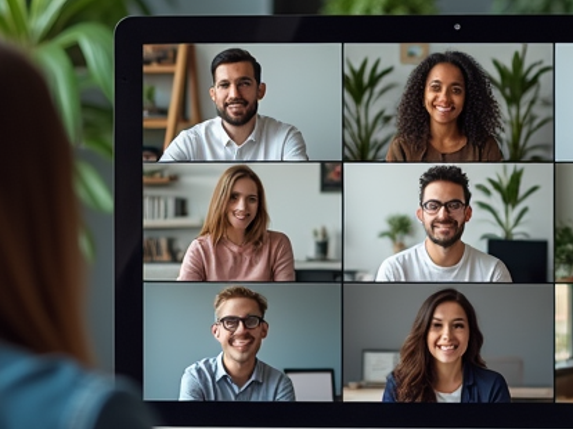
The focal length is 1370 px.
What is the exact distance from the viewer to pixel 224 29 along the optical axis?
149cm

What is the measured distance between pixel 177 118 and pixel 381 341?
12.6 inches

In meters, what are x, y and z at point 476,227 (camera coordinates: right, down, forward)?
(0.20, 0.01, 1.42)

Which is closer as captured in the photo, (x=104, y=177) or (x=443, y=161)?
(x=443, y=161)

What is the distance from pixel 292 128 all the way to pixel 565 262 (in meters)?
0.32

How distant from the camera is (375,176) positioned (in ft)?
4.74

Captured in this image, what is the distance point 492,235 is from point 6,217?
25.7 inches

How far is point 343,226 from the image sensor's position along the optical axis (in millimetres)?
1438

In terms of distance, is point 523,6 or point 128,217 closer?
point 128,217

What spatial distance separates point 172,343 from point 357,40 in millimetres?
378

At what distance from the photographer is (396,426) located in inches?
56.6

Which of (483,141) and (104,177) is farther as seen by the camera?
(104,177)

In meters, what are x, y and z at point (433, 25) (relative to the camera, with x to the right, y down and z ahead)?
(0.16, -0.20, 1.46)

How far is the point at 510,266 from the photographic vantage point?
4.65ft

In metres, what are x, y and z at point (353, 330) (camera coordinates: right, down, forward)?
(0.07, 0.12, 1.44)

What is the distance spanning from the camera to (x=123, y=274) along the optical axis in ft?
4.89

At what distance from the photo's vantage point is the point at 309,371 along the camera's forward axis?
4.75ft

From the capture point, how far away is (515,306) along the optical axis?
4.64ft

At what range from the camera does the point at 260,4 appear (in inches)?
146

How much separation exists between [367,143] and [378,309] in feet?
0.58

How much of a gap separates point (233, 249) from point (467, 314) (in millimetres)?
256
